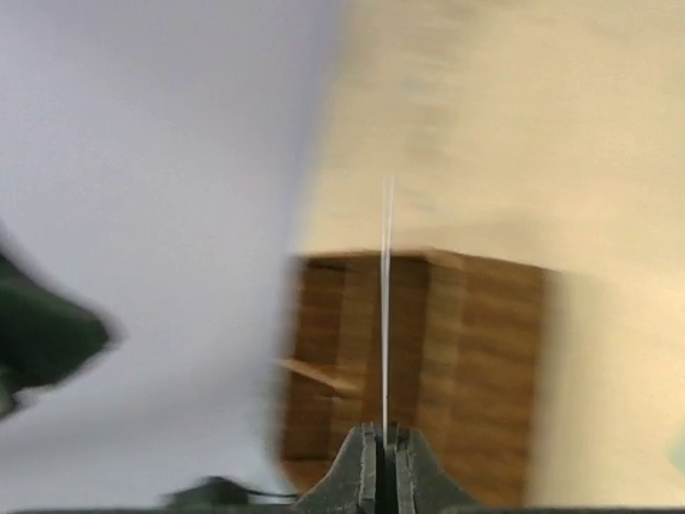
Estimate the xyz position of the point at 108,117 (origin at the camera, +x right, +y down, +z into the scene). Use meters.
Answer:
(-0.265, -0.158, 0.740)

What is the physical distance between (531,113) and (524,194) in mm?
50

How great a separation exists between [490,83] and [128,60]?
0.479 meters

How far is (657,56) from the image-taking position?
0.294m

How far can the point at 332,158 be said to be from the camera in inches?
26.00

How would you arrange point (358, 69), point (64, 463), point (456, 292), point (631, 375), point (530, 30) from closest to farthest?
1. point (631, 375)
2. point (456, 292)
3. point (530, 30)
4. point (358, 69)
5. point (64, 463)

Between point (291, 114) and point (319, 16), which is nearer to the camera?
point (319, 16)

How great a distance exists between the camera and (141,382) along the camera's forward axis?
812mm

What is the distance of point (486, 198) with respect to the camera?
0.408m

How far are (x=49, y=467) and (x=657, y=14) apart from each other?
813 mm

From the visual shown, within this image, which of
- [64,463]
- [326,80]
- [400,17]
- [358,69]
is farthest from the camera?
[64,463]

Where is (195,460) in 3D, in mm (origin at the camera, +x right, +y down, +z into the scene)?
(-201, 282, 857)

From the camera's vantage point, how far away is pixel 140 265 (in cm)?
78.3

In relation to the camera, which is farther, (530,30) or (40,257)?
(40,257)

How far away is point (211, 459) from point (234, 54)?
1.760ft

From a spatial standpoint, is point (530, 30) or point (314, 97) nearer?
point (530, 30)

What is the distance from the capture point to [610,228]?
30.9 centimetres

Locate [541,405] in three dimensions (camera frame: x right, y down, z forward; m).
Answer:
(0.114, 0.085, 0.340)

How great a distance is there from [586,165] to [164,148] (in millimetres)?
561

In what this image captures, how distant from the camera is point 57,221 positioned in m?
0.740

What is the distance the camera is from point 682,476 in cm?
25.5

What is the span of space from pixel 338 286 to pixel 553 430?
0.287 m

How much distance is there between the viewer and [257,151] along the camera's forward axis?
80.6cm
